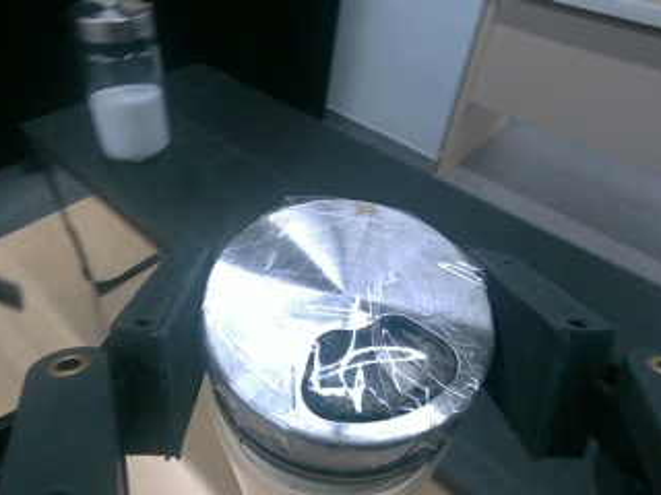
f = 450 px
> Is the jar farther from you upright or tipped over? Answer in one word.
Upright
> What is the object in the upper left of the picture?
A glass jar with a metal lid
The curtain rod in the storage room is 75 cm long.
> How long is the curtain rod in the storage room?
75 cm
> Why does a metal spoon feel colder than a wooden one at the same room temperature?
Metal conducts heat away from the skin faster than wood does.
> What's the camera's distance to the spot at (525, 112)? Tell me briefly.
1.587 m or so.
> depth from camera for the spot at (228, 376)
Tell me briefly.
0.077 m from the camera.
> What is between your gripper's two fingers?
A container with a round silver top
